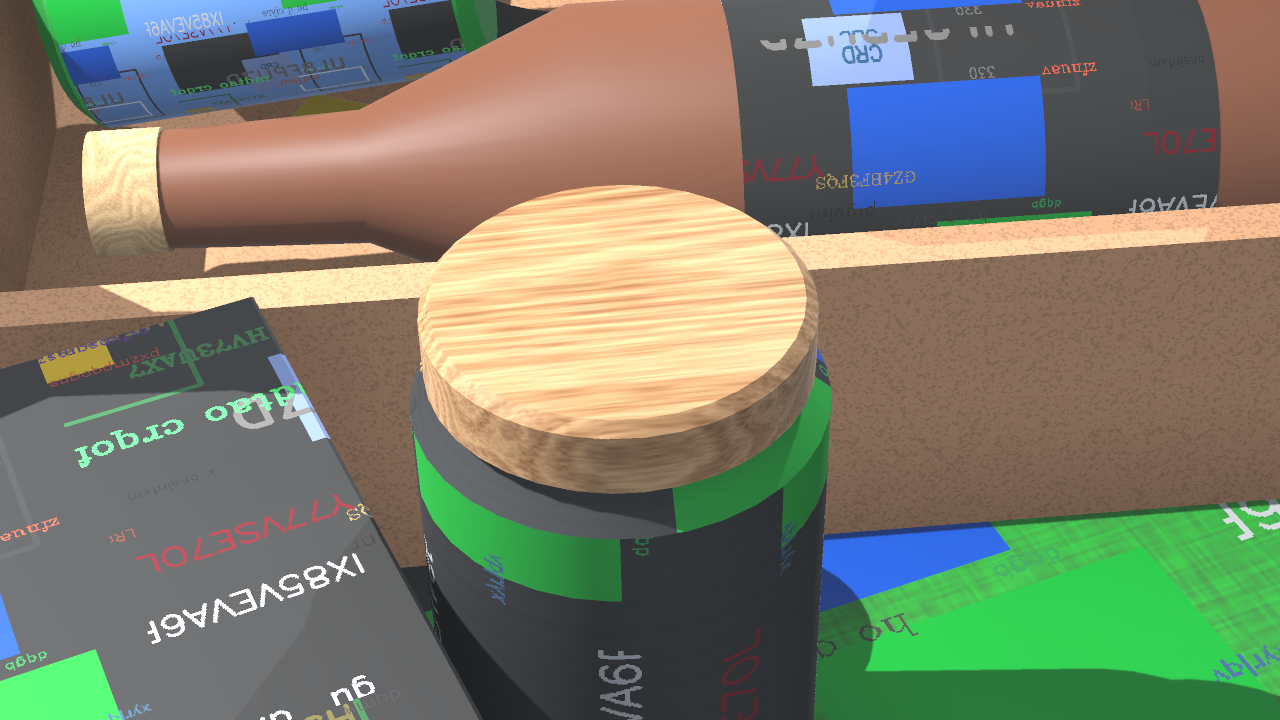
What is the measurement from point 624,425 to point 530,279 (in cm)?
3.8

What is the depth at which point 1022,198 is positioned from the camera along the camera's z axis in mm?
492

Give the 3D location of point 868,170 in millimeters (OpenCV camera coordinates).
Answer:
(52, -43, 486)

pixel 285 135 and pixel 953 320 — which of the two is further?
pixel 285 135

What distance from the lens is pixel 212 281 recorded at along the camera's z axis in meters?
0.430

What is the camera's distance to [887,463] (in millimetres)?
466

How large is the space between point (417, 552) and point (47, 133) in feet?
0.639

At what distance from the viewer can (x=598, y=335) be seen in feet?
1.086

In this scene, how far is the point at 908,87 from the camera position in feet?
1.596

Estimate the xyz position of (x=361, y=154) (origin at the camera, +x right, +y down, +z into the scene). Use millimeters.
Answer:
(-65, -48, 500)

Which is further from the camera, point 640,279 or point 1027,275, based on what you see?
point 1027,275

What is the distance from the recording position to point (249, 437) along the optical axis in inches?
14.68

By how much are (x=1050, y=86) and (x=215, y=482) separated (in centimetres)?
22.3

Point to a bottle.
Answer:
[744,125]

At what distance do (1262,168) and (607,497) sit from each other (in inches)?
9.19

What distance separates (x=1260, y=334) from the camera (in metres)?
0.452

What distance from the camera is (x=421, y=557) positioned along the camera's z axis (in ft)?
1.545

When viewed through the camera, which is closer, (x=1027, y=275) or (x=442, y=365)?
(x=442, y=365)
